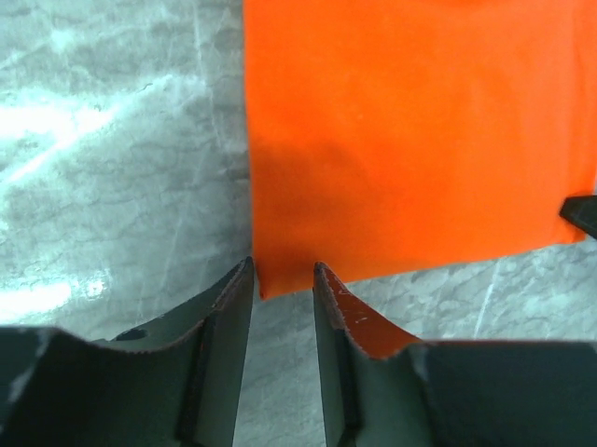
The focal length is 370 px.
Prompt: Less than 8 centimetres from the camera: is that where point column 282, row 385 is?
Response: no

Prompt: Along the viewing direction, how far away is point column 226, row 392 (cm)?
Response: The camera is 10.2 centimetres from point column 226, row 392.

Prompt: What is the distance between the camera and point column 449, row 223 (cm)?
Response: I'd say 19.5 centimetres.

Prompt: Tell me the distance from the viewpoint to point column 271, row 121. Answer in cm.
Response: 15.1 centimetres, roughly.

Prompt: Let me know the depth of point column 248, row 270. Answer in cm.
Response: Estimated at 13.9 centimetres.

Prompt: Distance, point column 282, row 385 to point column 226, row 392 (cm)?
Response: ~8.4 centimetres

